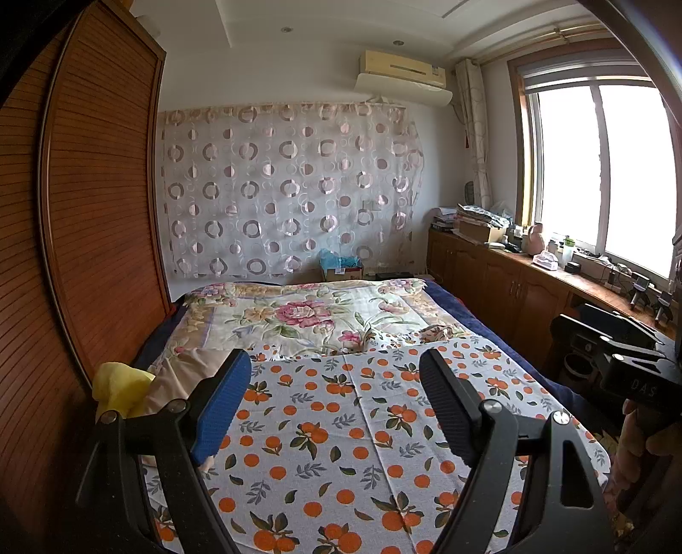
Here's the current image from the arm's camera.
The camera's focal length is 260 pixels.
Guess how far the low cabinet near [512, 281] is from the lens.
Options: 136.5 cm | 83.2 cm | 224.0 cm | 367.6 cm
136.5 cm
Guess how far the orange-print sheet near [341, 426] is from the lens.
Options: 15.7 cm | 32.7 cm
32.7 cm
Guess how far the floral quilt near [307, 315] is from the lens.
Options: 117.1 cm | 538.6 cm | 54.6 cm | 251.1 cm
117.1 cm
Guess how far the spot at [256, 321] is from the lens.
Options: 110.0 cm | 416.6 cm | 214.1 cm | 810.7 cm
110.0 cm
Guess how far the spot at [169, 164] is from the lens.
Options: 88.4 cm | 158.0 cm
158.0 cm
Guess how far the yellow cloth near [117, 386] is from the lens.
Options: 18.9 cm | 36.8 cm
36.8 cm
